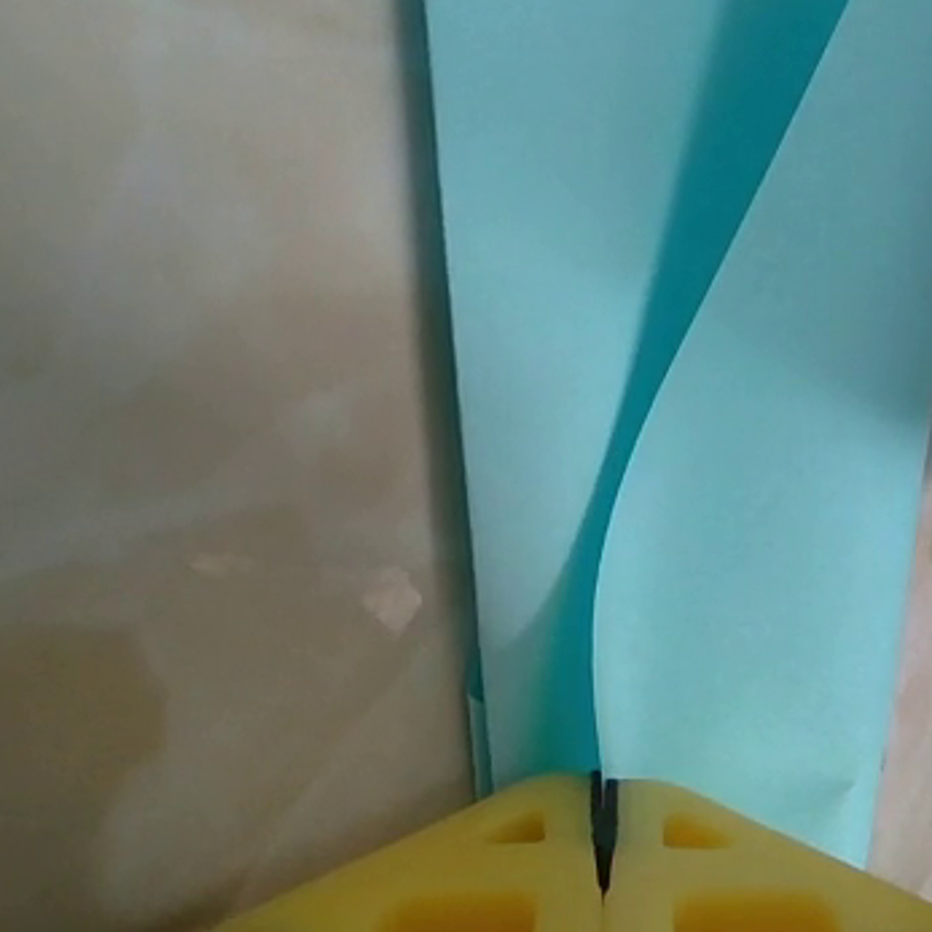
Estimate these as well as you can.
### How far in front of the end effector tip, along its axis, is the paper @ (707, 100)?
2.8 cm.

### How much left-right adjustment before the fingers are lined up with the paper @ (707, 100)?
Right by 0.9 cm.

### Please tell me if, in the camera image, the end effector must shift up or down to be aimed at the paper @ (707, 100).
Up.

